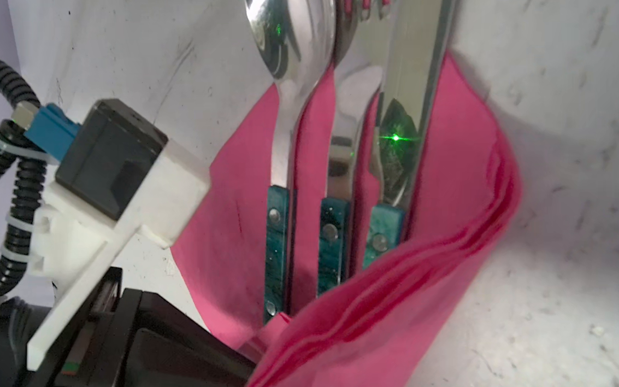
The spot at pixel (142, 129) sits 0.119 meters from the camera.
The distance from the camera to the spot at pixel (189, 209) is 0.122 meters.
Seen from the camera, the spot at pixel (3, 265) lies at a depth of 0.115 meters.
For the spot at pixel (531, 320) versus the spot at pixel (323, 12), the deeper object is the spot at pixel (323, 12).
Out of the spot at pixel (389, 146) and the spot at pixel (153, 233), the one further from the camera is the spot at pixel (389, 146).
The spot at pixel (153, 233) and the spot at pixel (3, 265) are 0.062 meters apart.
